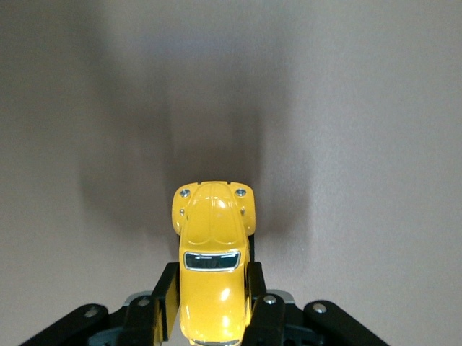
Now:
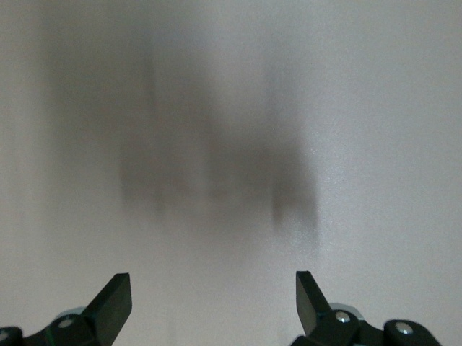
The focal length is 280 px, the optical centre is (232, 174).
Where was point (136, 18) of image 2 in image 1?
[171, 153]
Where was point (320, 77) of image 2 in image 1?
[405, 245]
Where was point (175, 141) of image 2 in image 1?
hidden
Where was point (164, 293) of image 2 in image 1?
out of view
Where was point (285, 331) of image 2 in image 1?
out of view
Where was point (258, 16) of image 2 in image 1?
[336, 166]
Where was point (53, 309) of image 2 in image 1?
out of view
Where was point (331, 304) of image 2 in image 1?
on the gripper
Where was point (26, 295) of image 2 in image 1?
out of view
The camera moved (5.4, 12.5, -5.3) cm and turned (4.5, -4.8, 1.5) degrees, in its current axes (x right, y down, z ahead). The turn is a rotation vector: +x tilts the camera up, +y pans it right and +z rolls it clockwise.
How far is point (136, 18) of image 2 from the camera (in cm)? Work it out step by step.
Match in image 1: (171, 153)
Lens distortion: small
With the camera's turn undone = (171, 153) rotated by (-4.5, 4.8, -1.5) degrees = (195, 176)
Parallax in y = 176 - 18 = 158 px
Pixels from centre = 176 - 174 = 2 px
Depth = (focal length × move down - pixels from centre × move ahead) / parallax = (280 × 12.5 - 2 × (-5.3)) / 158 = (3500 - (-10.6)) / 158 = 3510.6 / 158 = 22.2 cm
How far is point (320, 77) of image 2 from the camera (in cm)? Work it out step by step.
Match in image 1: (405, 245)
Lens distortion: small
With the camera's turn undone = (405, 245) rotated by (-4.5, 4.8, -1.5) degrees = (446, 269)
Parallax in y = 269 - 77 = 192 px
Pixels from centre = 269 - 174 = 95 px
Depth = (focal length × move down - pixels from centre × move ahead) / parallax = (280 × 12.5 - 95 × (-5.3)) / 192 = (3500 - (-503.5)) / 192 = 4003.5 / 192 = 20.9 cm
